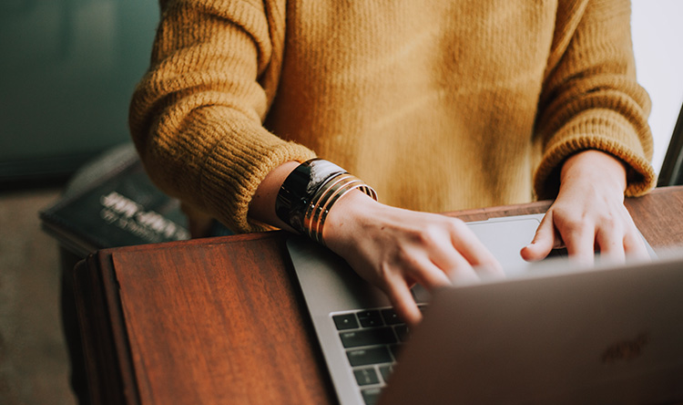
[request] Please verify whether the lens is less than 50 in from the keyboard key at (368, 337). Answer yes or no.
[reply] yes
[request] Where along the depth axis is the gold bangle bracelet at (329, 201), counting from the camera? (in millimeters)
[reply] around 652 mm
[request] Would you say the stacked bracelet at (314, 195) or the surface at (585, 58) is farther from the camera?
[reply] the surface at (585, 58)
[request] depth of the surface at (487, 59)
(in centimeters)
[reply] around 88.3 cm
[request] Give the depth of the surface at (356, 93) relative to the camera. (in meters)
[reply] around 0.850 m
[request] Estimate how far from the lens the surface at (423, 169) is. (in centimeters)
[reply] around 95.2 cm
